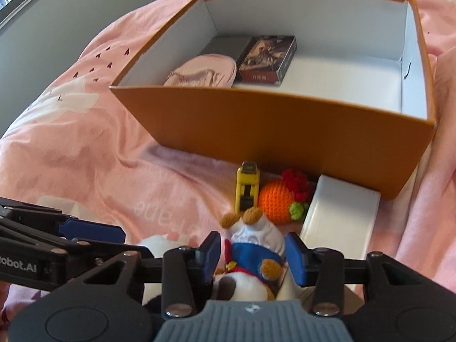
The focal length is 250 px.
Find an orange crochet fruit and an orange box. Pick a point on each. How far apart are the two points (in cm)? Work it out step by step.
Orange crochet fruit: pixel (275, 199), depth: about 21.8 cm
Orange box: pixel (349, 113), depth: about 13.8 cm
Gap in the image plane: about 6.8 cm
Depth gap = 21.8 - 13.8 = 8.0 cm
Distance = sqrt(gap in the image plane^2 + depth gap^2) = sqrt(6.8^2 + 8.0^2) = 10.5 cm
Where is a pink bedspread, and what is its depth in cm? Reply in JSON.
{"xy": [76, 154], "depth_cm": 27.4}
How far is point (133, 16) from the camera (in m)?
0.463
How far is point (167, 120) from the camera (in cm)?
24.1
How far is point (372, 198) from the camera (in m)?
0.201
